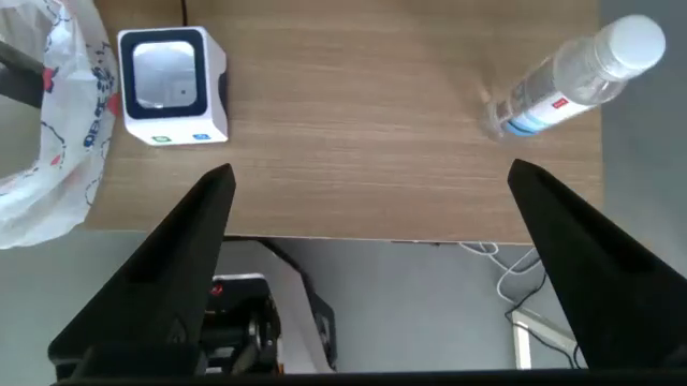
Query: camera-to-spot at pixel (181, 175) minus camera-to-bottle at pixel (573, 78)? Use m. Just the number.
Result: 0.148
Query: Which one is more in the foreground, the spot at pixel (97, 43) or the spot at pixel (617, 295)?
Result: spot at pixel (617, 295)
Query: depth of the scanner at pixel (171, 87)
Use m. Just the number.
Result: 0.361
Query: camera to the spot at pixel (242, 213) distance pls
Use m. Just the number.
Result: 0.408
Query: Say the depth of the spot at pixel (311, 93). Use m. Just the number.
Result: 0.423
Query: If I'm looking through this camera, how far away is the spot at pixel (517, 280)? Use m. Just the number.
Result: 1.192
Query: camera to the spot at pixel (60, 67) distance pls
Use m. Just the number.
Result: 0.338
